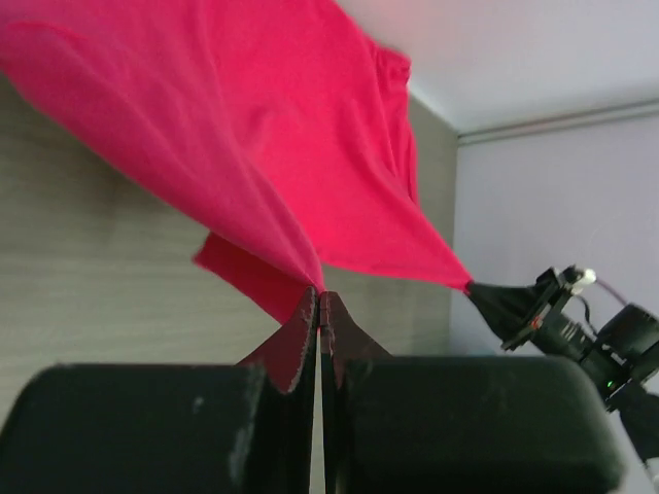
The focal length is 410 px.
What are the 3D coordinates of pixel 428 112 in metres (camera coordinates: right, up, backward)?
(0.177, 0.245, -0.723)

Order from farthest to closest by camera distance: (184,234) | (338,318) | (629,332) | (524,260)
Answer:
1. (524,260)
2. (629,332)
3. (184,234)
4. (338,318)

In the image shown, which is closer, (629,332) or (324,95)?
(324,95)

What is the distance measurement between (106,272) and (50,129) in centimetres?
10.7

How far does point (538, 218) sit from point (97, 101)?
0.76 metres

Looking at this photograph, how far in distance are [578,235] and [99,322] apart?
29.61 inches

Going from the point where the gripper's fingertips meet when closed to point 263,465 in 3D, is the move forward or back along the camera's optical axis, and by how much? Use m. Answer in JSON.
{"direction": "back", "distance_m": 0.110}

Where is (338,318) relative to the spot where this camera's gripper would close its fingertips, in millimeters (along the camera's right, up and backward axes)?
(5, -1, 39)

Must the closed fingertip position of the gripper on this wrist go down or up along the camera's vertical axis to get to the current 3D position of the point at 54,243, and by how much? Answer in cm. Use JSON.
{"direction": "up", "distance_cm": 2.2}

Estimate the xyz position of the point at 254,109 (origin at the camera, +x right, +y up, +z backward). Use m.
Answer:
(-0.065, 0.120, -0.346)

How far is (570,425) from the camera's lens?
0.101ft

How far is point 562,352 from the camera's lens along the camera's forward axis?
1.623 ft

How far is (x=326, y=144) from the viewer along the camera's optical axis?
0.42 metres

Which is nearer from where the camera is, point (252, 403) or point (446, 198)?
point (252, 403)

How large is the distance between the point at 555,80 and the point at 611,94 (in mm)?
109

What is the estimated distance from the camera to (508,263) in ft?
2.60

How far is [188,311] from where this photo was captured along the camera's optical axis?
0.36m

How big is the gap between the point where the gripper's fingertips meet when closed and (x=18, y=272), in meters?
0.23

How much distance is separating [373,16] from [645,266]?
22.88 inches

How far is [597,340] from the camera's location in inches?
19.61

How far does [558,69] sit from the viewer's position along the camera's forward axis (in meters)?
0.59

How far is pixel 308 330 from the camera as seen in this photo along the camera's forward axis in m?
0.10

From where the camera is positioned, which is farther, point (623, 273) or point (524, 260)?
point (524, 260)

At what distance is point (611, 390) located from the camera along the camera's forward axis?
47.3 cm

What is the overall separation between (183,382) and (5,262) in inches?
11.75

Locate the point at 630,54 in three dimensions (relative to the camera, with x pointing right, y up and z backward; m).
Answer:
(0.405, 0.263, -0.540)

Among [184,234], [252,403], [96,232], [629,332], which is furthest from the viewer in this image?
[629,332]
